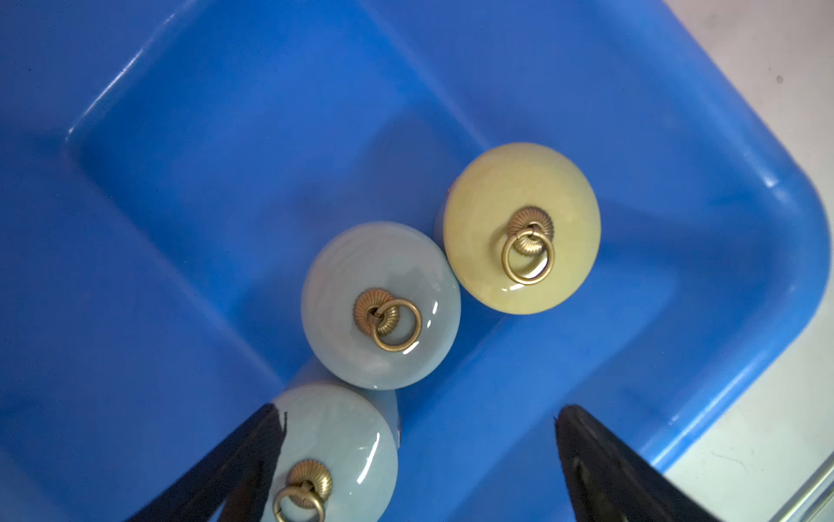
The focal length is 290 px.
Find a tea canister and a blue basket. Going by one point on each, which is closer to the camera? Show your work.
Tea canister: at (517, 225), depth ≈ 13.5 cm
Blue basket: at (288, 120), depth ≈ 22.6 cm
Comparison: 13.5 < 22.6
Answer: tea canister
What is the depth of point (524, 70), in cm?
15.8
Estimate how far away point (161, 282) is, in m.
0.21
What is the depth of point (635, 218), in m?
0.17
